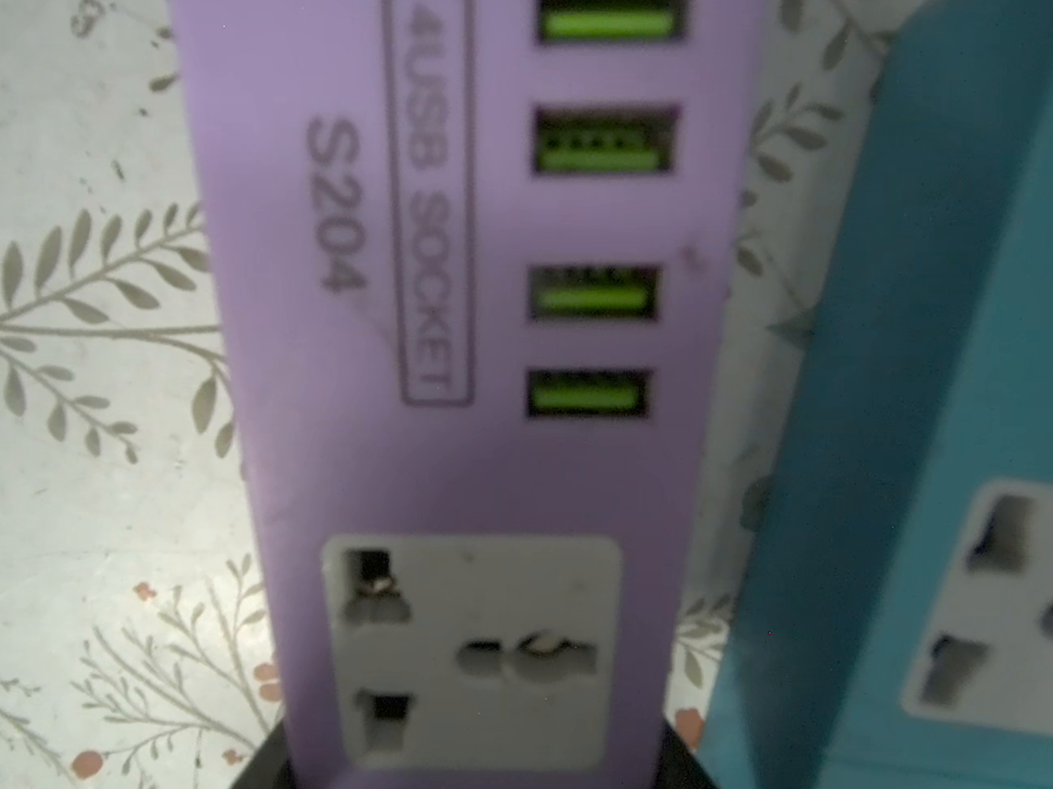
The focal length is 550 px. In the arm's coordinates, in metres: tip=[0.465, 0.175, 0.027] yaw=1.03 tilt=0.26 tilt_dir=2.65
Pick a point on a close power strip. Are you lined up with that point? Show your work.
Close power strip: pixel (476, 371)
Where the gripper would land: (486, 729)
Gap right in the image ~ -0.001 m
Gap up in the image ~ 0.062 m
Image right, in the arm's axes = (cos(yaw), sin(yaw)) = (cos(1.03), sin(1.03)) = (0.515, 0.857)
Image up, in the arm's axes = (-sin(yaw), cos(yaw)) = (-0.857, 0.515)
Move = gap right * image right + gap up * image up = -0.001 * (0.515, 0.857) + 0.062 * (-0.857, 0.515) = (-0.054, 0.031) m
Target = tip + move = (0.465, 0.175) + (-0.054, 0.031) = (0.411, 0.206) m
Distance to move = sqrt((-0.054)**2 + 0.031**2) = 0.062 m
Lined up (within 0.02 m)? 0.062 >= 0.02, so no
